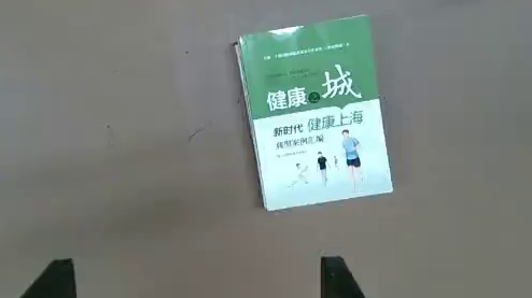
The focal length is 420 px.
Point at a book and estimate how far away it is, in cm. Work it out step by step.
Location: (310, 85)
Edges: (301, 26), (329, 200)
Apparent size = √((329 - 301)² + (200 - 26)²) = 176 px
Physical size ≈ 23.8 cm
Depth = focal length · physical size / apparent size = 420 · 23.8 / 176 = 56.8 cm
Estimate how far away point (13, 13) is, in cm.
59.0
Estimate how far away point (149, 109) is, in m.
0.600
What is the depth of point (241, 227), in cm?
61.0
